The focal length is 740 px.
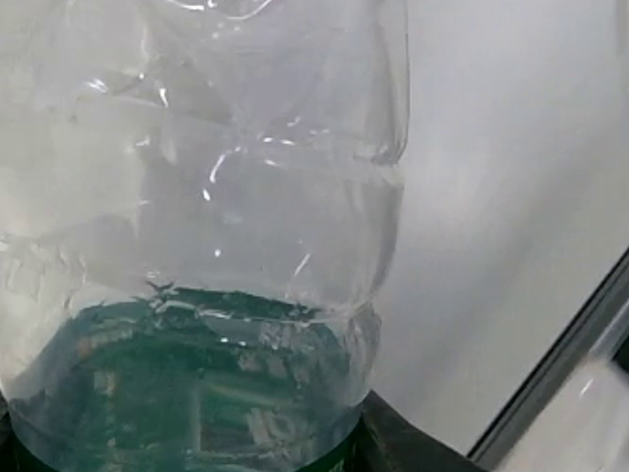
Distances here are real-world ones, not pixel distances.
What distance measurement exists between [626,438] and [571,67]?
15.7cm

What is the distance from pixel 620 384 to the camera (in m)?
0.32

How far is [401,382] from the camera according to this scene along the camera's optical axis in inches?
11.79

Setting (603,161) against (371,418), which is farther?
(603,161)

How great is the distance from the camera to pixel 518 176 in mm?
316

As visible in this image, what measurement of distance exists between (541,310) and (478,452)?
0.211 feet

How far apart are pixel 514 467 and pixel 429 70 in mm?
164

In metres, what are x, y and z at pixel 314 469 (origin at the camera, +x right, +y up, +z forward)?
(0.000, -0.031, 0.098)

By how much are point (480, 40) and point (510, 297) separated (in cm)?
10.4

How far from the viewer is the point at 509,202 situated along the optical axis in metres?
0.31

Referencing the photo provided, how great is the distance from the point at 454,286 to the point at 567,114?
0.09 m

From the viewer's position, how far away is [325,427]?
105 millimetres

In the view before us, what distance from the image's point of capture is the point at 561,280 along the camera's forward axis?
0.32m

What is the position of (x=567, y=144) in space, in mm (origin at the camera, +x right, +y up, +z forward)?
(103, 37, 322)

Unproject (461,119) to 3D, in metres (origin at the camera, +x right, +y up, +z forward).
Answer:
(0.058, 0.045, 0.308)

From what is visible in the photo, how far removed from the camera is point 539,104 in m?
0.32

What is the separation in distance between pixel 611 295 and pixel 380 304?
0.10 m

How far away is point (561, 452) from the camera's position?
315 millimetres

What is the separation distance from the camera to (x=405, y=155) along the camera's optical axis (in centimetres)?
30.0
